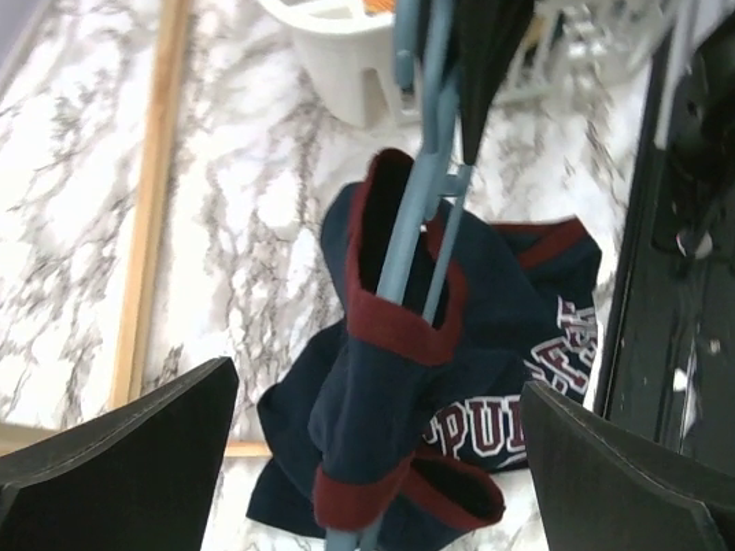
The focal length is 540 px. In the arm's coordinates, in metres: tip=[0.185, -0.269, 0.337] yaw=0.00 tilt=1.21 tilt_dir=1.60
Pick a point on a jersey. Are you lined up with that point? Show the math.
Jersey: pixel (390, 422)
Spot straight below the gripper: (391, 426)
Offset right in the image ≈ 0.000 m
Offset up in the image ≈ 0.002 m
Image right, in the arm's axes = (cos(yaw), sin(yaw)) = (cos(0.00), sin(0.00)) = (1.000, 0.000)
Image up, in the arm's axes = (-sin(yaw), cos(yaw)) = (0.000, 1.000)
Move = offset right × image right + offset up × image up = 0.000 × (1.000, 0.000) + 0.002 × (0.000, 1.000) = (0.000, 0.002) m
New position = tip + move = (0.185, -0.269) + (0.000, 0.002) = (0.185, -0.267) m
Length of the move = √(0.000² + 0.002²) = 0.002 m
Lined up (within 0.02 m)? 0.002 < 0.02, so yes
